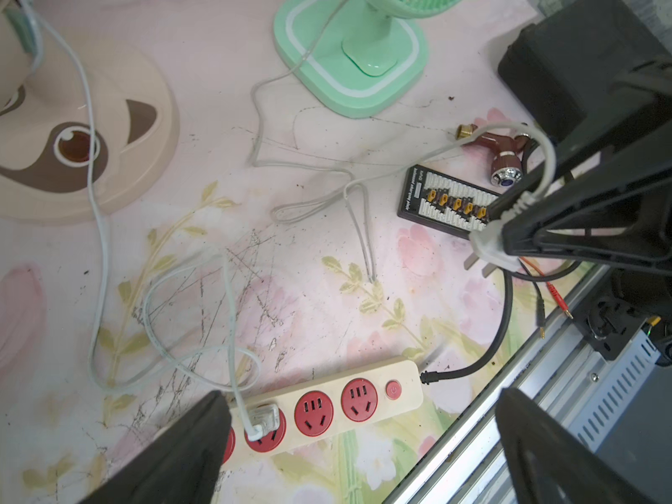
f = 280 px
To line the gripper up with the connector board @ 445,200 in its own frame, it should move 0.105 meters to the right and 0.027 meters down.
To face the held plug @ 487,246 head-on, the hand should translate 0.063 meters to the right and 0.022 meters up.
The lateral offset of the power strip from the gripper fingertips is 0.028 meters to the left.
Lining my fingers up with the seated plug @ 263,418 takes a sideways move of 0.087 meters to the left.
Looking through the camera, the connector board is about 0.361 meters away.
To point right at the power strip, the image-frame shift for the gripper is down.
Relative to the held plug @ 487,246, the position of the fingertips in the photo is lower.
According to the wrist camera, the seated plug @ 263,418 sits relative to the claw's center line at 0.148 meters down.
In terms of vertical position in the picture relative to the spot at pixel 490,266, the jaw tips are further down.
